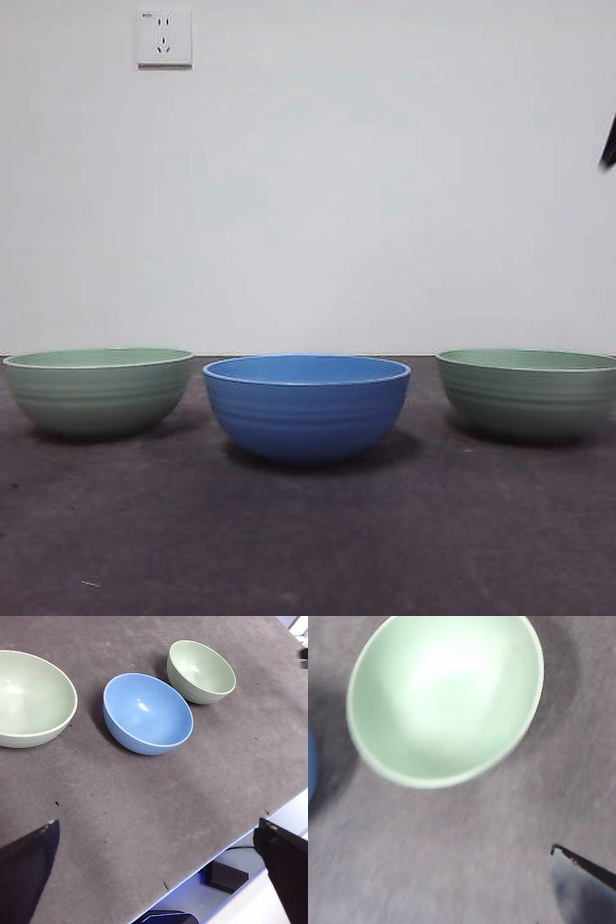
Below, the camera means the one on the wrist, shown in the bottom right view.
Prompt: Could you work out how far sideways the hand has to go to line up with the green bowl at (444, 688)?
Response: Right: 0.025 metres.

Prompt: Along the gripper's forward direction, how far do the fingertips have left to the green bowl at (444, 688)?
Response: Approx. 0.206 metres.

